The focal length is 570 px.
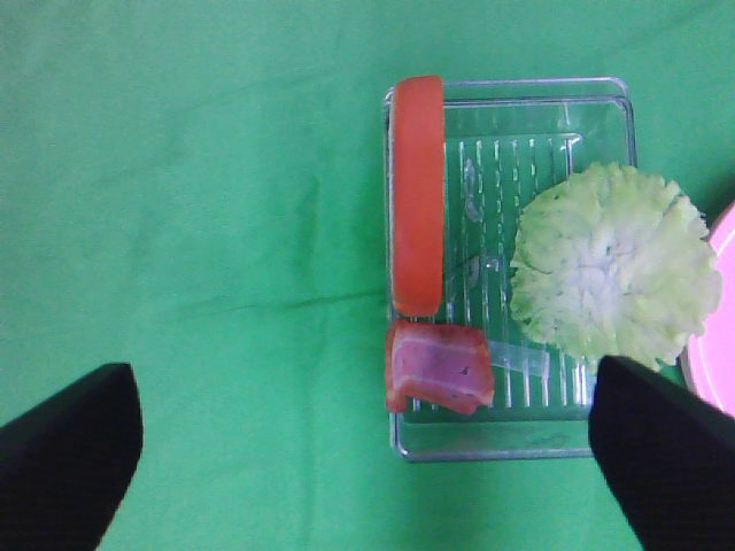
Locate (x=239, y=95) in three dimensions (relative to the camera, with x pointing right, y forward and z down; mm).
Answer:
(-77, 350, -95)

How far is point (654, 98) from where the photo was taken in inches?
13.92

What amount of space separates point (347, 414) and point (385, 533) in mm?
71

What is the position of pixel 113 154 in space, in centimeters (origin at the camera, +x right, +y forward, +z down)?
(-15.3, 34.6, -5.8)

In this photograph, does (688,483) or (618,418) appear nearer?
(688,483)

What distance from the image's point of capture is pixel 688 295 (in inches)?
10.73

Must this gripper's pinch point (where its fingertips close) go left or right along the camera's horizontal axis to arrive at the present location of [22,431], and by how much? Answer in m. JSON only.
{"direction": "left", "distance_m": 0.053}

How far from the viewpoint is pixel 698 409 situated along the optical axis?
95mm

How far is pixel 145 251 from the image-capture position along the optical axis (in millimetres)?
341

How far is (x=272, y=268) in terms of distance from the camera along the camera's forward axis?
0.342 metres

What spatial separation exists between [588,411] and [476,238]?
12.2cm

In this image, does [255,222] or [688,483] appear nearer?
[688,483]

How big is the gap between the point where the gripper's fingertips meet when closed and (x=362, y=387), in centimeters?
22.3

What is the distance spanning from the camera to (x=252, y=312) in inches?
13.39

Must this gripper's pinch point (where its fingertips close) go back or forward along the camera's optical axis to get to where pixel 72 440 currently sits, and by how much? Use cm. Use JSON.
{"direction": "back", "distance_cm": 2.6}

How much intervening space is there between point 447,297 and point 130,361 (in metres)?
0.192

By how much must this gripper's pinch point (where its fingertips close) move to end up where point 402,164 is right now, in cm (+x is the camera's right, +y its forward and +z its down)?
(1.5, 10.3, -6.6)

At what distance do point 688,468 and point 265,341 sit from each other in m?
0.273

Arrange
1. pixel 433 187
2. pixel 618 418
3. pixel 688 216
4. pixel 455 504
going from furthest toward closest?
pixel 455 504 > pixel 688 216 > pixel 433 187 > pixel 618 418

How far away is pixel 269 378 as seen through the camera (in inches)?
13.29

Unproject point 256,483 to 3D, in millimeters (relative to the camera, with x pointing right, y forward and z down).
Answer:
(-63, 334, 137)

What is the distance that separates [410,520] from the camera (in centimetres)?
33.4

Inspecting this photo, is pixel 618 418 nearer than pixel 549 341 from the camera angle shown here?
Yes

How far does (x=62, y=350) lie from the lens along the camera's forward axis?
336 mm

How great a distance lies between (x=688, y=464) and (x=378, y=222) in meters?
0.264

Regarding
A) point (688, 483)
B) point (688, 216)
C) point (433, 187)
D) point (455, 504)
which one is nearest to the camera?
point (688, 483)
